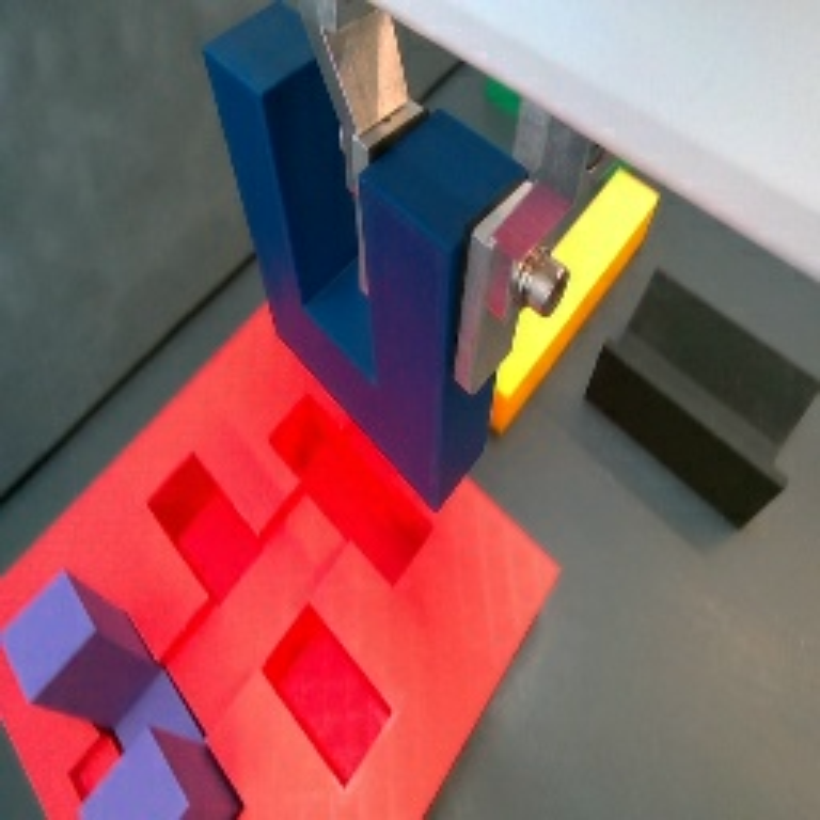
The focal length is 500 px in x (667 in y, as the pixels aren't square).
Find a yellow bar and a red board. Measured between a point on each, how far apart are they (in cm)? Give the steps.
Yellow bar: at (606, 235), depth ≈ 38.4 cm
Red board: at (337, 642), depth ≈ 26.3 cm
Offset across the image ≈ 27.2 cm
Depth offset = 38.4 - 26.3 = 12.1 cm
Total distance = sqrt(offset across the image^2 + depth offset^2) = sqrt(27.2^2 + 12.1^2) = 29.8 cm
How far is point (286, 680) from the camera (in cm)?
29.0
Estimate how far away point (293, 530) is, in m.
0.29
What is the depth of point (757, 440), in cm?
34.3
